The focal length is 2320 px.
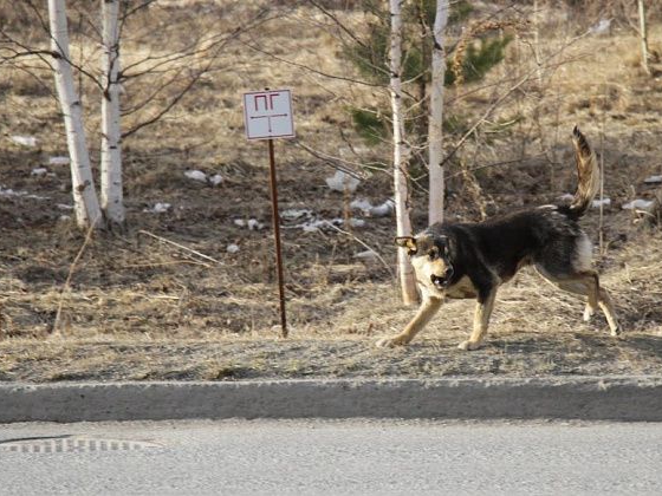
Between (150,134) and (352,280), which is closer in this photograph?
(352,280)

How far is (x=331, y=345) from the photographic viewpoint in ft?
49.7

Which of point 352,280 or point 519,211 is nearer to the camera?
point 519,211

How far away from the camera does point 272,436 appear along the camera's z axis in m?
12.4

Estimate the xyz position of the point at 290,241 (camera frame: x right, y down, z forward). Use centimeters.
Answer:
(-49, -8, 2776)

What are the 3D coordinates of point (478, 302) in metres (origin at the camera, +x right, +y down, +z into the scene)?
(0.94, 0.35, 14.86)

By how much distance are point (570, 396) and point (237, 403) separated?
6.25 ft

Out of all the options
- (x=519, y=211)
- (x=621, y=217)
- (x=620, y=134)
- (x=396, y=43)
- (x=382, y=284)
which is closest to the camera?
(x=519, y=211)

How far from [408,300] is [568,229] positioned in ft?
17.6

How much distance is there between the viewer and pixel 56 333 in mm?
18483

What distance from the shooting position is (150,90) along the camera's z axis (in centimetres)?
4216

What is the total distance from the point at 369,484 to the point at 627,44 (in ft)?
113

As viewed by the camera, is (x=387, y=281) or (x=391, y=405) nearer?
(x=391, y=405)

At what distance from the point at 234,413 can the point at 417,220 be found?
16225 millimetres

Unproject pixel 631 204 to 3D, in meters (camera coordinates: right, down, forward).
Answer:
(3.73, -0.53, 28.63)

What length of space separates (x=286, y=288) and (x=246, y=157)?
35.0ft

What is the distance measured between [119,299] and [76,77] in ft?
68.7

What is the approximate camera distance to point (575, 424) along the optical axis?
1281cm

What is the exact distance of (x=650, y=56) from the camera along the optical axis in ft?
140

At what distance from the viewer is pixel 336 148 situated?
115ft

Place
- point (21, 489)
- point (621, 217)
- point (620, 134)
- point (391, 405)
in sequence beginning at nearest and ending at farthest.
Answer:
1. point (21, 489)
2. point (391, 405)
3. point (621, 217)
4. point (620, 134)

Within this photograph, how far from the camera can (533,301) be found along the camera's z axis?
19806 millimetres

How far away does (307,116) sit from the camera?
39.0m
